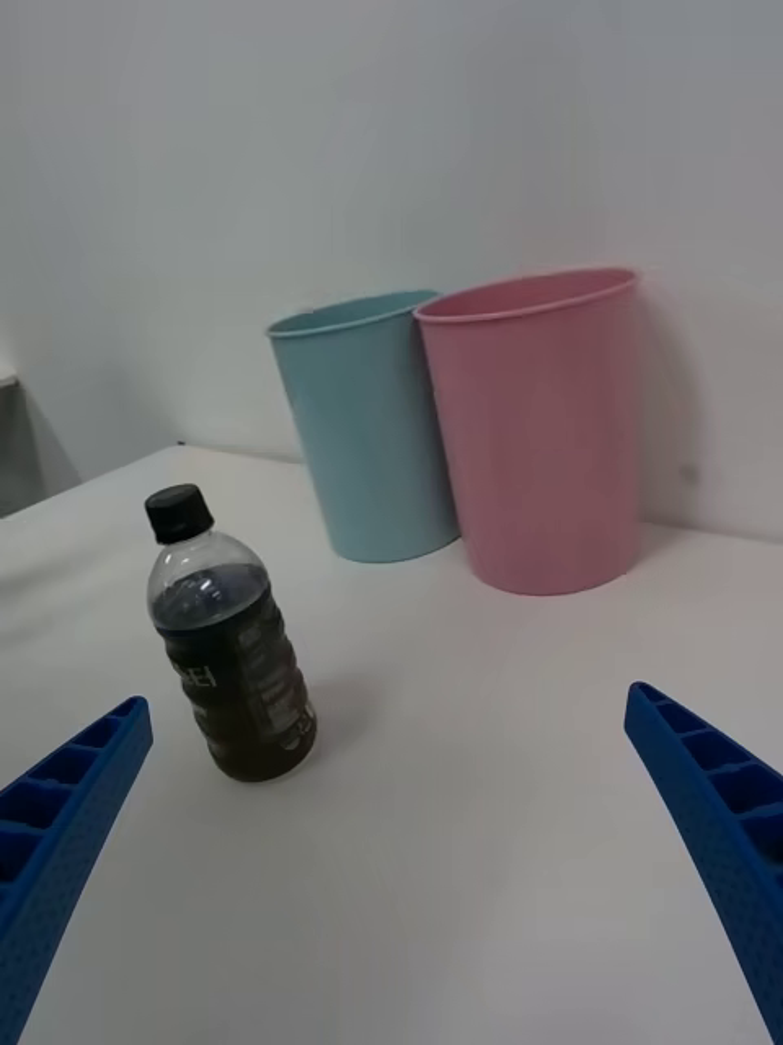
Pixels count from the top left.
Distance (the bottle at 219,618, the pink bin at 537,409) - 25.2 centimeters
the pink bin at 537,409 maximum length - 26.6 centimeters
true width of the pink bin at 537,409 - 14.3 centimeters
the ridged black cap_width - 2.9 centimeters
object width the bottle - 6.5 centimeters
